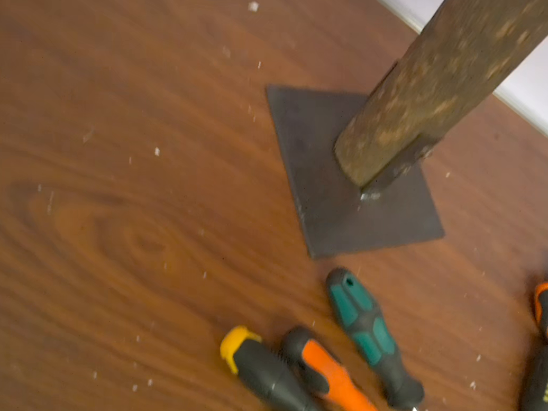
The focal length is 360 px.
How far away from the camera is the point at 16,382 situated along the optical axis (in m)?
0.185

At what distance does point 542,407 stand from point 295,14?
405 mm

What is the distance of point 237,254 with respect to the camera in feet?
0.826

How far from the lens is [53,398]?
186 millimetres

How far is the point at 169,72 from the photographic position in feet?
0.971

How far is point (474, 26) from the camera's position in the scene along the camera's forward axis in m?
0.191

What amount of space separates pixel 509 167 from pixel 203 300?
0.390 meters

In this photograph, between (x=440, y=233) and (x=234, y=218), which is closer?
(x=234, y=218)

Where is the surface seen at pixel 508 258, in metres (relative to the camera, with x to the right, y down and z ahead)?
(0.245, 0.053, 0.352)

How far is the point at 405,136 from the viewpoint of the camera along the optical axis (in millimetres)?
249

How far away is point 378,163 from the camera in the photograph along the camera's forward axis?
0.278 meters

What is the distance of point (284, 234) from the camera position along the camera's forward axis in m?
0.270

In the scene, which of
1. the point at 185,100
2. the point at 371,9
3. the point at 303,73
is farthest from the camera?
the point at 371,9

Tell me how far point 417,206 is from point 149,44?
26.2 centimetres

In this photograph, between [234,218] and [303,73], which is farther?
[303,73]

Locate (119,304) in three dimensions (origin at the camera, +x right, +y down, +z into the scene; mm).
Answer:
(-90, 56, 214)

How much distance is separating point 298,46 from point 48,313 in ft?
0.971

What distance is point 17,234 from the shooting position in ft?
0.700

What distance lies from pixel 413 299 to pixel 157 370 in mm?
204

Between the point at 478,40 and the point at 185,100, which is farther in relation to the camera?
the point at 185,100

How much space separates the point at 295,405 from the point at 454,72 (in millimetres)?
205

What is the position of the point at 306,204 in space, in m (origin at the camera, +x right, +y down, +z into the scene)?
(0.027, 0.001, 0.285)

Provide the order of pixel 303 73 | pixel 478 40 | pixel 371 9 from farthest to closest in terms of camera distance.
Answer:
pixel 371 9 > pixel 303 73 > pixel 478 40
